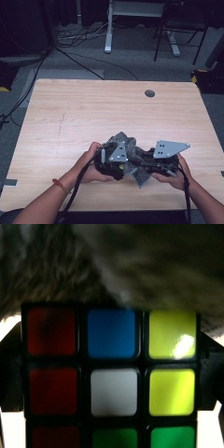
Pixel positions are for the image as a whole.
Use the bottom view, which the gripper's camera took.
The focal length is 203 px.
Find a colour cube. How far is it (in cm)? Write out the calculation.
Pixel: (112, 372)
Edges: (24, 375), (198, 375)
Apparent size = 198 - 24 = 174 px
Actual size ≈ 6.1 cm
Depth = focal length × actual size / apparent size = 203 × 6.1 / 174 = 7.1 cm
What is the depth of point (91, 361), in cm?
7.0
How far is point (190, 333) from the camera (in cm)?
7.0
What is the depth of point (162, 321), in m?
0.069
